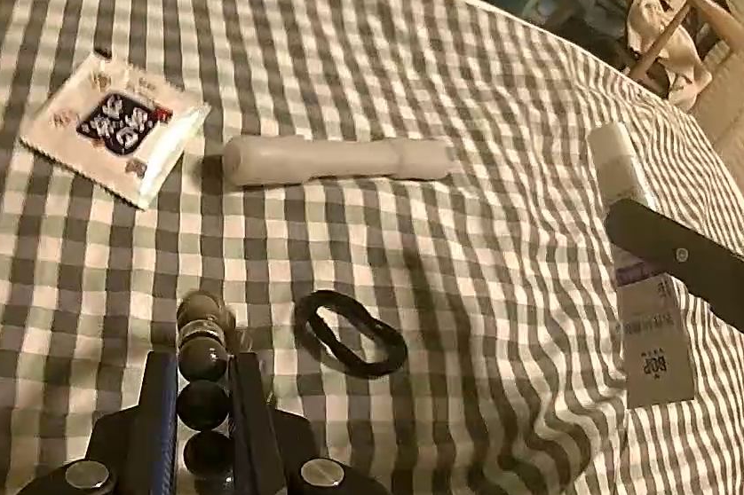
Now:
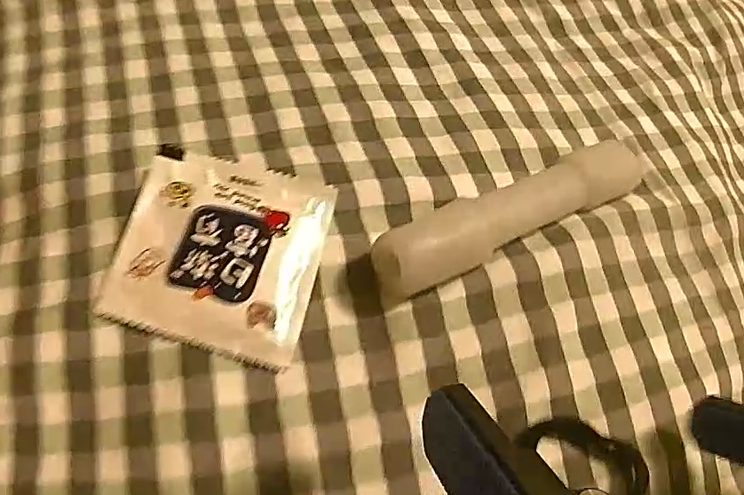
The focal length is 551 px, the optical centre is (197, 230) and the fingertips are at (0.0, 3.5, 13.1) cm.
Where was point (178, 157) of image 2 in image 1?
[106, 58]
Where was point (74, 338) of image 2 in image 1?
out of view
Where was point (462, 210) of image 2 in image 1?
[294, 143]
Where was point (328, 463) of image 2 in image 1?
[159, 278]
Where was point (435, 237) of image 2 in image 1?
[270, 151]
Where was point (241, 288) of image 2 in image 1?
[127, 147]
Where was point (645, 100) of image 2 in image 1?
[474, 130]
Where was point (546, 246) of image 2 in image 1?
[354, 187]
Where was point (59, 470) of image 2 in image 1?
out of view
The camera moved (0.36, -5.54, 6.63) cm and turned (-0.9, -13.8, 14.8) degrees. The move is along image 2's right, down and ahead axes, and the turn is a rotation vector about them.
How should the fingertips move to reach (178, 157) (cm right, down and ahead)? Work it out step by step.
In image 1: (106, 58)
Lens distortion: too large to triangulate
Depth by eye: about 19.6 cm
Right of the camera = (x - centre x) * depth / focal length = (178 - 197) * 19.6 / 551 = -0.7 cm
Down from the camera = (y - centre y) * depth / focal length = (157 - 230) * 19.6 / 551 = -2.6 cm
Offset = (right, down, depth) - fingertips = (-0.7, -2.6, 19.6) - (0.0, 3.5, 13.1) = (-0.7, -6.1, 6.5) cm
Between the fingers? no
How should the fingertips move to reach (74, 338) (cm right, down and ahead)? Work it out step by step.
In image 1: out of view, so can't triangulate
Depth by eye: about 17.7 cm
Right of the camera: about -4.1 cm
Down from the camera: about 3.6 cm
Offset = (right, down, depth) - fingertips = (-4.1, 3.6, 17.7) - (0.0, 3.5, 13.1) = (-4.1, 0.1, 4.6) cm
Between the fingers? no
